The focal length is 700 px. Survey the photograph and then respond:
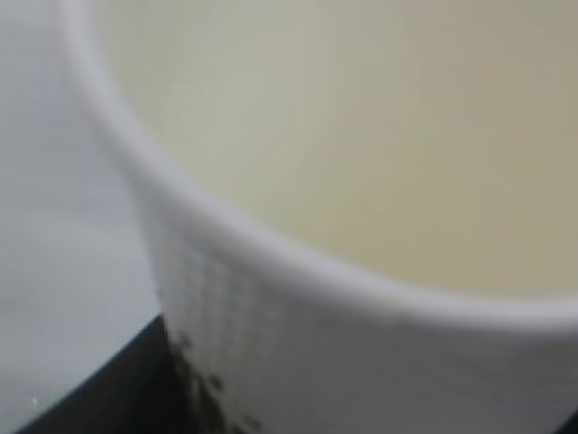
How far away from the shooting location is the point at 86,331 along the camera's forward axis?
23.4cm

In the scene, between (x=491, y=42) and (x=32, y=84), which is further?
(x=32, y=84)

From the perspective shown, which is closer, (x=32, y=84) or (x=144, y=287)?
(x=144, y=287)

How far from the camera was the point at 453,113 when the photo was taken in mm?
121

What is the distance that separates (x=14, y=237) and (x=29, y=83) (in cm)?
9.1

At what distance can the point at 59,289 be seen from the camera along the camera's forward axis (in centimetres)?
24.5

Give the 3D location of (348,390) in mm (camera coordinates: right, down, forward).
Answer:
(6, 16, 65)

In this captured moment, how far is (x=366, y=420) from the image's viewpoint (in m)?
0.070

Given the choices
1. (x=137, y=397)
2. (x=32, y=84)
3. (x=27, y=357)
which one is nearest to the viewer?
(x=137, y=397)

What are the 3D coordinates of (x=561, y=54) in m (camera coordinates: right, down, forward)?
(0.041, -0.025, 0.103)

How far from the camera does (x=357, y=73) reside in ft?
0.403

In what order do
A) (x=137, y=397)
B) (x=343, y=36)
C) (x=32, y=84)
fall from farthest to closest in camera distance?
(x=32, y=84) > (x=343, y=36) > (x=137, y=397)

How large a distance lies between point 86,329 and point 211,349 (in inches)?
6.68

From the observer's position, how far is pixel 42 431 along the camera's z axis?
0.085 metres

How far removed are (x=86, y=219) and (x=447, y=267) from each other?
169 mm

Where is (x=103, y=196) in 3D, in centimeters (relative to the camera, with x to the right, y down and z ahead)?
(-7.0, -0.8, 27.7)

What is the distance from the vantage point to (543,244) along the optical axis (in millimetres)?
112

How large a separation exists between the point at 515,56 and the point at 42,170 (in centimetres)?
21.7

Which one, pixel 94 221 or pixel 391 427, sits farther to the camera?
pixel 94 221

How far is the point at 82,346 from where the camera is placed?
231mm

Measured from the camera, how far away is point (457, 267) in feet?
0.440

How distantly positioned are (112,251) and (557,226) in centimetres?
18.3

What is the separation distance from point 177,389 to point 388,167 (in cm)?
5.6
